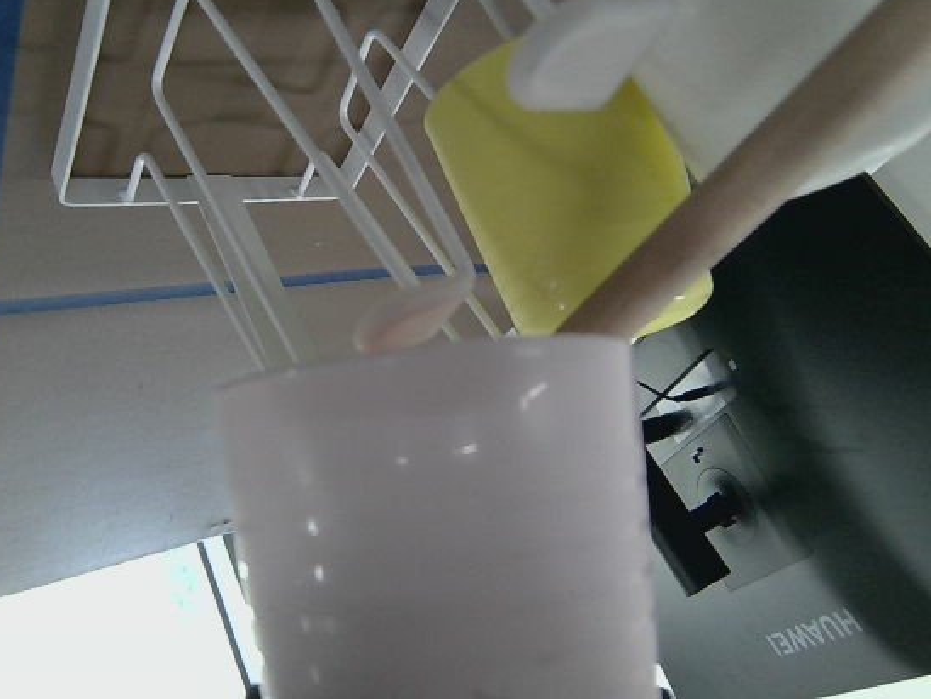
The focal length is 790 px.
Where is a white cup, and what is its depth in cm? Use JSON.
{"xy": [442, 499], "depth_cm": 9.0}
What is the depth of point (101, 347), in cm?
40.7
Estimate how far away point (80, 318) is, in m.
0.38
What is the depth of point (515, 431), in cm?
9.2
